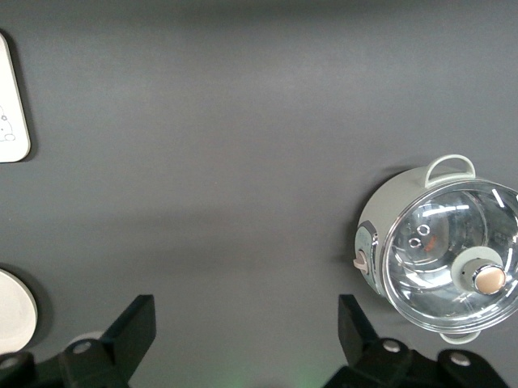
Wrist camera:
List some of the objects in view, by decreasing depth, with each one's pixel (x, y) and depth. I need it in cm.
1. white round plate: [18, 305]; 61.0 cm
2. white electric cooking pot: [438, 240]; 49.2 cm

